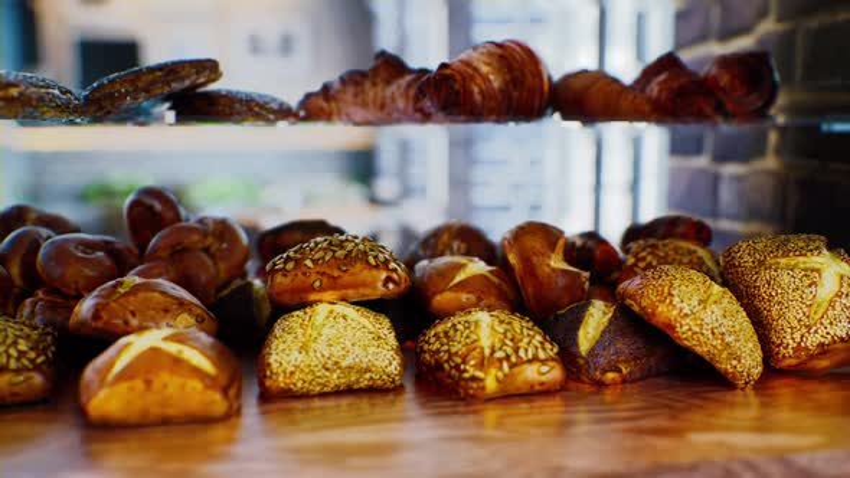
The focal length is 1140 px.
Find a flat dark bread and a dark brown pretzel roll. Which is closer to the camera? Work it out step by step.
Flat dark bread: at (147, 85), depth: about 80.6 cm
Dark brown pretzel roll: at (139, 308), depth: about 73.2 cm
Depths: 73.2 < 80.6
Closer: dark brown pretzel roll
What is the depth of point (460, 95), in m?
0.858
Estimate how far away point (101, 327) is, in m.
0.727
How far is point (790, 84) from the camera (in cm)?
104.5
